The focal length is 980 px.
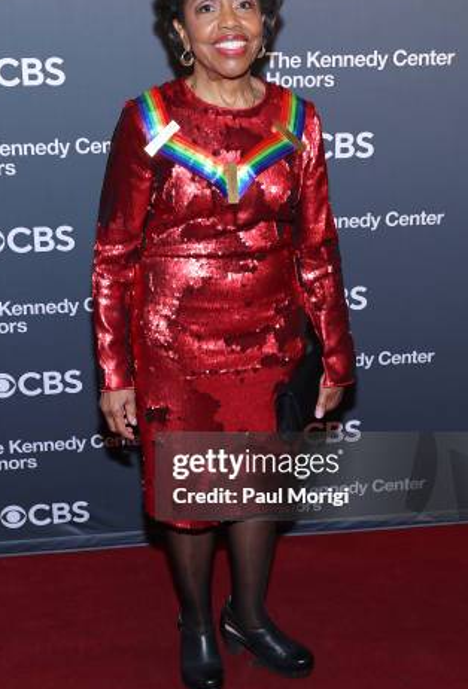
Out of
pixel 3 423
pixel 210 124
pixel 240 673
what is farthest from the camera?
pixel 3 423

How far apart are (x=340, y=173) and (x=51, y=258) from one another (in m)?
0.95

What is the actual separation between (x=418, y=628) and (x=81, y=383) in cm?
129

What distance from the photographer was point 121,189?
7.28ft

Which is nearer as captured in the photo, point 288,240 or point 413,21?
point 288,240

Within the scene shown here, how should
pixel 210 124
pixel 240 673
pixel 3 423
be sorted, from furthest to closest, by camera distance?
pixel 3 423
pixel 240 673
pixel 210 124

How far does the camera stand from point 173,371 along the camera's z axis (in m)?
2.31

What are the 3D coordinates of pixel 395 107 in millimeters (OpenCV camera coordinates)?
(509, -746, 3077)

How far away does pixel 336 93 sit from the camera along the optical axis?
303cm

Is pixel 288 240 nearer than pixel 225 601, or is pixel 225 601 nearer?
pixel 288 240

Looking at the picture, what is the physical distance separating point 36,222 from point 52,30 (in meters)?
0.57

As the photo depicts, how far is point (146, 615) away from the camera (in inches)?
114

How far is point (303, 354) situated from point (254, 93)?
25.2 inches

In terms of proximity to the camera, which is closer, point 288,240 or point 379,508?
point 288,240

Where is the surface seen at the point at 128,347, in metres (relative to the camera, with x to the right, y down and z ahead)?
(-0.25, 0.01, 2.34)

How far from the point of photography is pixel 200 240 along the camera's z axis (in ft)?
7.35

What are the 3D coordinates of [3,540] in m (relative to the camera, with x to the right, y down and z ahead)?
(-0.78, 0.66, 3.30)

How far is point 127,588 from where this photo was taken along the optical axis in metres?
3.06

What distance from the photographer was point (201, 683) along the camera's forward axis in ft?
8.17

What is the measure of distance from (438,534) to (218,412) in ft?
4.48

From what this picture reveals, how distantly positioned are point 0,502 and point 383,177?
5.43ft

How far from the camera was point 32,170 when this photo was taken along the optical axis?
2.96 meters

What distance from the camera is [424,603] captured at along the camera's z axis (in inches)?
115
